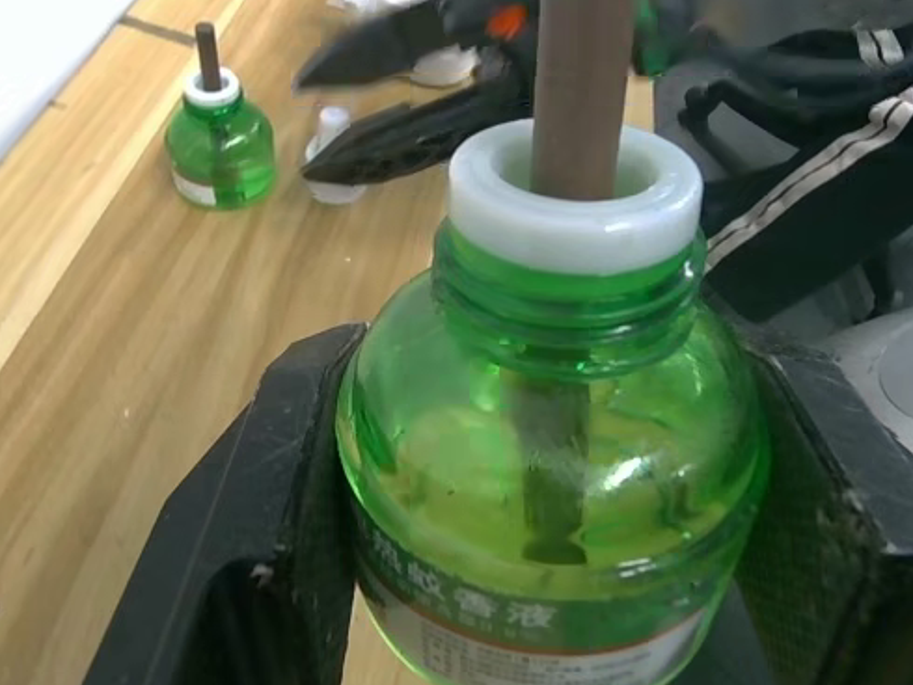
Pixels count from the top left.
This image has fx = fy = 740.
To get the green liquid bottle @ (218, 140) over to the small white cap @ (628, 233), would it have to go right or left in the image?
Right.
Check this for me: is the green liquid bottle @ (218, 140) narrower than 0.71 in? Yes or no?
No.
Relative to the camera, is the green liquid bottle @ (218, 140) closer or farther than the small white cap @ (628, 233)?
Farther.
